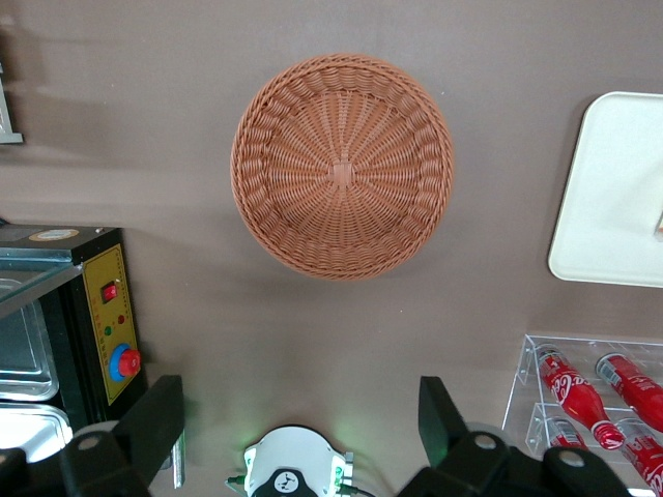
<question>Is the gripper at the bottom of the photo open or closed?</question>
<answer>It's open.</answer>
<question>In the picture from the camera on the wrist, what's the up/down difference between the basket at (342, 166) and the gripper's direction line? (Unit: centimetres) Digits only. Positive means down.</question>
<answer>-10.7</answer>
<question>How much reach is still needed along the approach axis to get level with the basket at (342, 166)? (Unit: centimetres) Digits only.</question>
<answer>42.6</answer>
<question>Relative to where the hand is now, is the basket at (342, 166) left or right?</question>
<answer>right</answer>
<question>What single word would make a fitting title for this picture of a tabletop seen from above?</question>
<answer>Kitchenware</answer>
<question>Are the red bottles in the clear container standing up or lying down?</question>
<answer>The red bottles are lying down.</answer>
